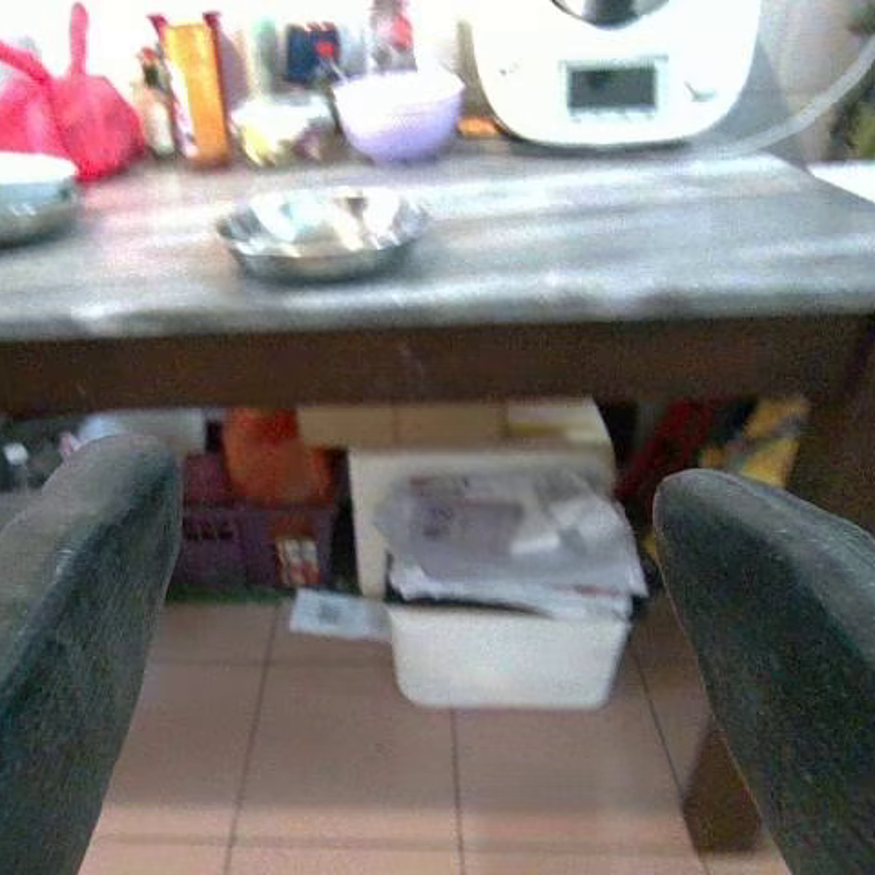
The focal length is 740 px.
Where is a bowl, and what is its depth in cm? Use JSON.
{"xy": [396, 117], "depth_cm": 78.1}
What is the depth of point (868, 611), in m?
0.066
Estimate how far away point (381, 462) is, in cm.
107.9
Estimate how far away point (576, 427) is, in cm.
111.1
